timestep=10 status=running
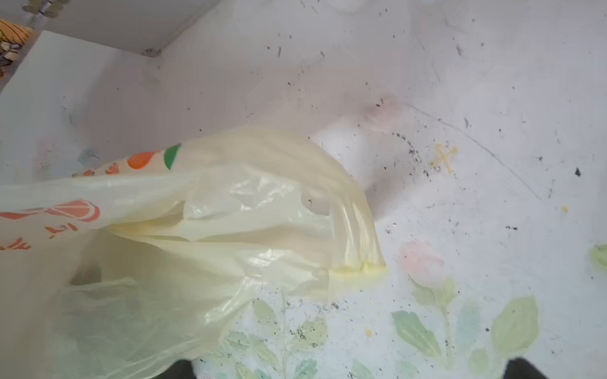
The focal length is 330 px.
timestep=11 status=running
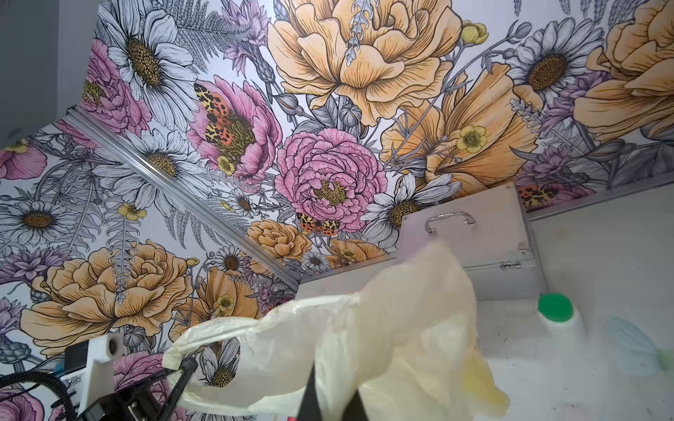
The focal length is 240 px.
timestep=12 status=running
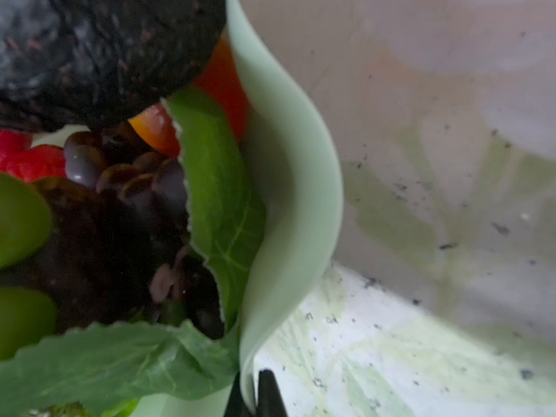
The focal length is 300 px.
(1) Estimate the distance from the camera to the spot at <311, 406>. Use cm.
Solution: 14.8 centimetres
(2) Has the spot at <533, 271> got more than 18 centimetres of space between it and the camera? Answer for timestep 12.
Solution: no
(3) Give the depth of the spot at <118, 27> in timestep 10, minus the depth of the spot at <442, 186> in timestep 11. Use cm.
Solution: -24.7 centimetres
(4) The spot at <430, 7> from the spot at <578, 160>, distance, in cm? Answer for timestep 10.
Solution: 15.9 centimetres
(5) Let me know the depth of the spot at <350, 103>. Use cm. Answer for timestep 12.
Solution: 11.5 centimetres
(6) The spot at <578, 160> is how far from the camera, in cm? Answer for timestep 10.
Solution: 21.5 centimetres
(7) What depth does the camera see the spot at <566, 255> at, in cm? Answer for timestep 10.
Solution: 22.4 centimetres
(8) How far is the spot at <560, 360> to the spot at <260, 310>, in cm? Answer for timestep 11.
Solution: 90.2 centimetres
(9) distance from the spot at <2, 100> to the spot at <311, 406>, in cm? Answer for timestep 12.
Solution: 16.2 centimetres
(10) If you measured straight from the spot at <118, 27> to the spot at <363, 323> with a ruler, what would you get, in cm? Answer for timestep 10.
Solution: 37.1 centimetres
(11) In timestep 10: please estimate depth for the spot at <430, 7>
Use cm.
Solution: 25.8 centimetres
